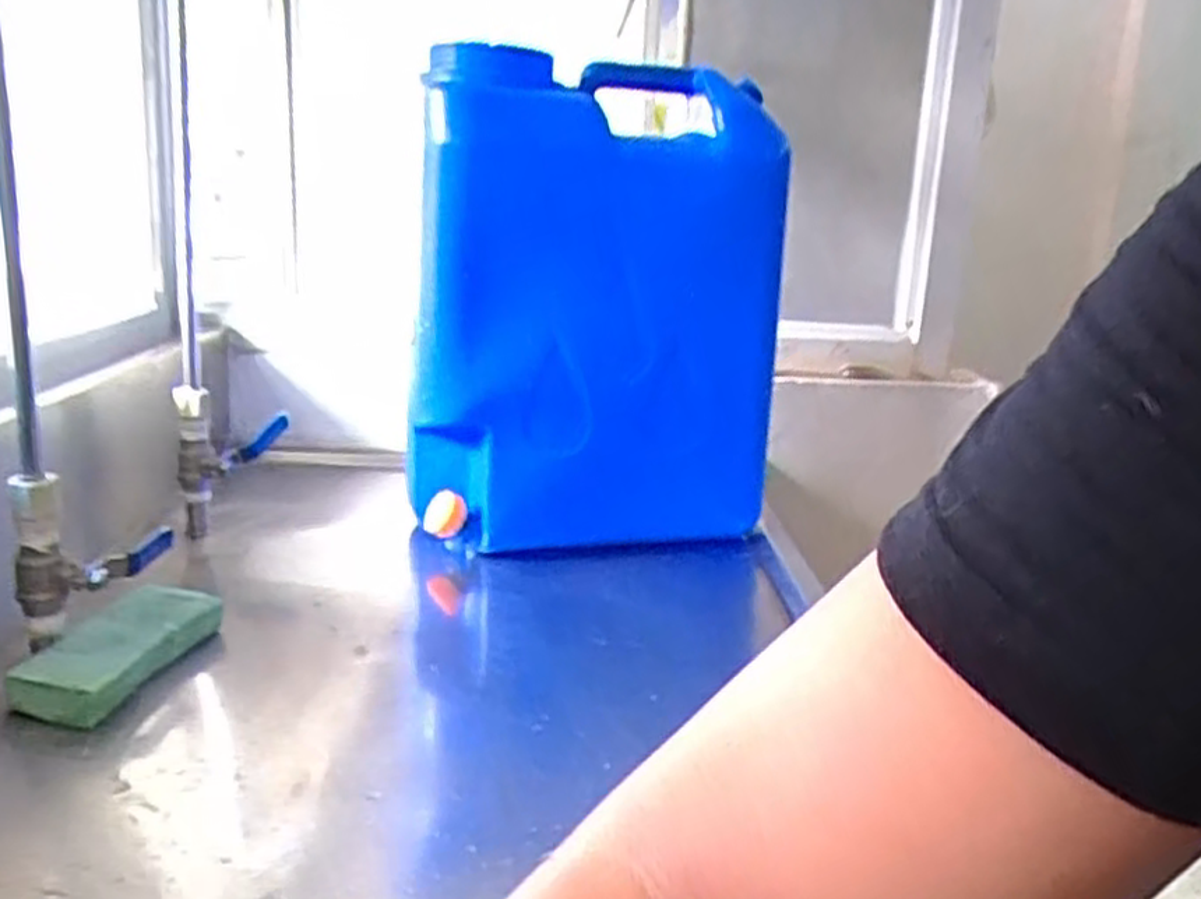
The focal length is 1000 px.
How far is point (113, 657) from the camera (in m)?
0.635
